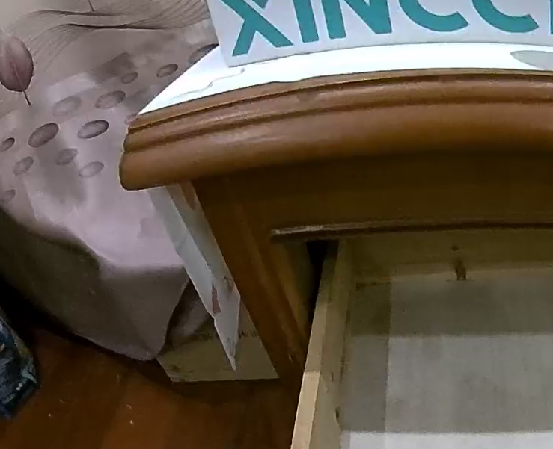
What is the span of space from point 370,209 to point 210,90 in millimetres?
94

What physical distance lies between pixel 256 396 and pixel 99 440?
275 millimetres

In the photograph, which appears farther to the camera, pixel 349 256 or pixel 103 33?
pixel 103 33

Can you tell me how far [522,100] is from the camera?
0.145 metres

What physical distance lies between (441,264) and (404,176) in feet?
0.593

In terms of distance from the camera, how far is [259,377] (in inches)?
25.53

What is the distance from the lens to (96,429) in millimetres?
662

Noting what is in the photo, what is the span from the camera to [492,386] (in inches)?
10.79

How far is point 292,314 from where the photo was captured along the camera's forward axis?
280 millimetres

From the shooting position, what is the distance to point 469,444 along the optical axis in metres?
0.246

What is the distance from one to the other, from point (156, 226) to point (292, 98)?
43.1cm

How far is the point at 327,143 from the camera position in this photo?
16.9 cm

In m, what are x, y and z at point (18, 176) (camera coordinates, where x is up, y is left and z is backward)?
(0.091, 0.370, -0.591)

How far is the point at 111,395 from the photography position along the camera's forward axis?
0.717 metres

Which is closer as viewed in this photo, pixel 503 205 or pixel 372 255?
pixel 503 205

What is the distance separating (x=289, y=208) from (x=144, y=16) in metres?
0.413

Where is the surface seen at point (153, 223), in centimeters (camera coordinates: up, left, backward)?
(0.6, 15.6, -57.4)

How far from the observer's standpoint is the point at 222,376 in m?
0.663

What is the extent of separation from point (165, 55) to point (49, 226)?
275mm

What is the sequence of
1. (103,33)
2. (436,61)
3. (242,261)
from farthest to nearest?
1. (103,33)
2. (242,261)
3. (436,61)

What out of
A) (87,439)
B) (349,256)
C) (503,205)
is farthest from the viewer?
(87,439)

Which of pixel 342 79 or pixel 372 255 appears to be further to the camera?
pixel 372 255

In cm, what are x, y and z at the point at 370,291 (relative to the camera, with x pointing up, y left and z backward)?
(-5.5, -7.7, -36.9)
